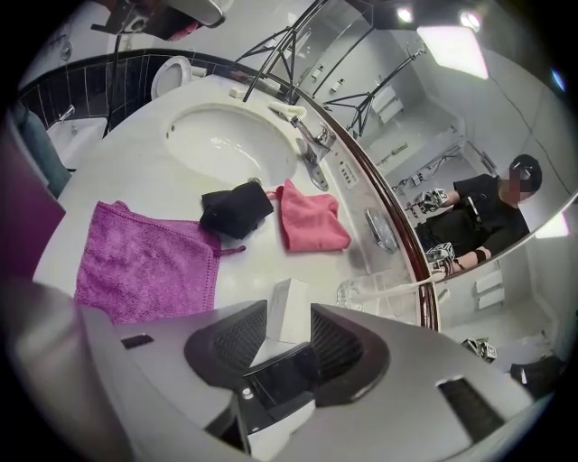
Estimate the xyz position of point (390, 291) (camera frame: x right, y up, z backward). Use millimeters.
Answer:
(166, -94, -187)

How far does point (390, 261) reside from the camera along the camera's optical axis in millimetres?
265

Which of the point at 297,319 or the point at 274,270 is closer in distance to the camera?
the point at 297,319

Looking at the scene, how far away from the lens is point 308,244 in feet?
0.719

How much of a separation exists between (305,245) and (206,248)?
142 mm

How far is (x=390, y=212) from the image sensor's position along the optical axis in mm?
276

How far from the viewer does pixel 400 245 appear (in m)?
0.250

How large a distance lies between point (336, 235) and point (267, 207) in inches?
5.97

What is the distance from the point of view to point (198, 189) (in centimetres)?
16.7

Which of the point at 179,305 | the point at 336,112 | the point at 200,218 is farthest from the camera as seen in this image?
the point at 336,112

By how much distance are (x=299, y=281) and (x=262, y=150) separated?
49.0 cm

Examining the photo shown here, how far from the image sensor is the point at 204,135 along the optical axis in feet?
1.071

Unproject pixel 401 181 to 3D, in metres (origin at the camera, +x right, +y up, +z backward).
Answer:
(1.629, 0.779, -1.603)

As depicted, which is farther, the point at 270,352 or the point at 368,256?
the point at 368,256

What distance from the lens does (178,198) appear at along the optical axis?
145 mm

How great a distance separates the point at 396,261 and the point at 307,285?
9.38 inches

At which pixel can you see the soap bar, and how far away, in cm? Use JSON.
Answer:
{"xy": [287, 293], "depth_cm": 13.6}

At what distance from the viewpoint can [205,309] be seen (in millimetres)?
110
